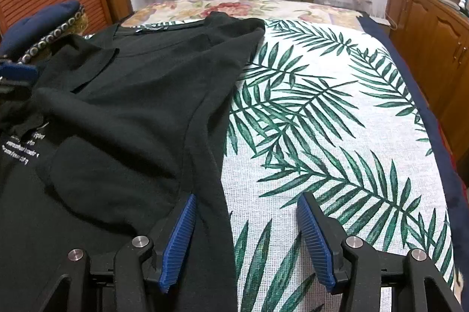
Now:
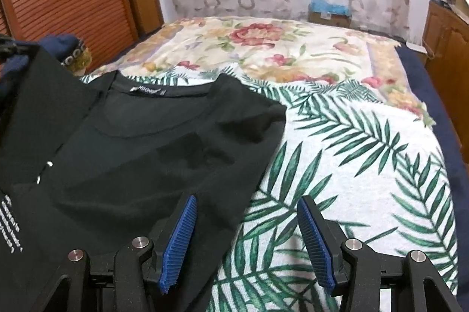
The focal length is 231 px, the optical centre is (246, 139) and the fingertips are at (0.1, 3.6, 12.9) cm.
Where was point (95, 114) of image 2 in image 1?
[106, 50]
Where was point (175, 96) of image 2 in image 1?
[176, 29]
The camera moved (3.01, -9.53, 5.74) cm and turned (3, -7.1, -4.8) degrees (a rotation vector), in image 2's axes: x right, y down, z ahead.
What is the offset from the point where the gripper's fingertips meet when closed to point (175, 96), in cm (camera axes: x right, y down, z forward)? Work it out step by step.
Same point in image 1: (176, 29)
Lens distortion: too large to triangulate
Depth by eye ≈ 24.2 cm
Right of the camera ≈ -7.8 cm
Down from the camera ≈ -4.6 cm
From the fingertips = (right, down, depth) - fingertips = (-7.8, -4.6, 24.2) - (0.1, 3.6, 12.9) = (-7.9, -8.2, 11.3) cm
Between the fingers? no
